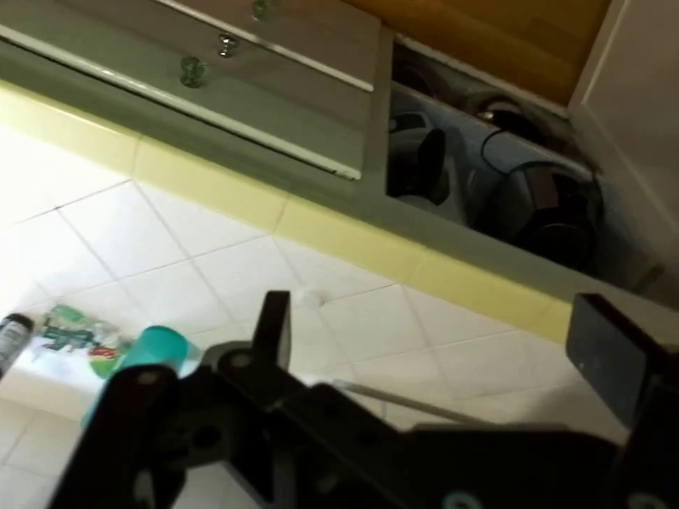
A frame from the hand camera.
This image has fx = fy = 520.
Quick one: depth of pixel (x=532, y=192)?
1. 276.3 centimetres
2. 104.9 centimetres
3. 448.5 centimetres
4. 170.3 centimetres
2.

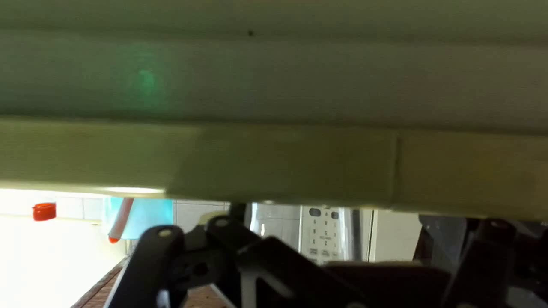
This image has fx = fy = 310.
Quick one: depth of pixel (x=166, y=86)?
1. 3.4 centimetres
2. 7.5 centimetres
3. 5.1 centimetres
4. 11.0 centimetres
4.

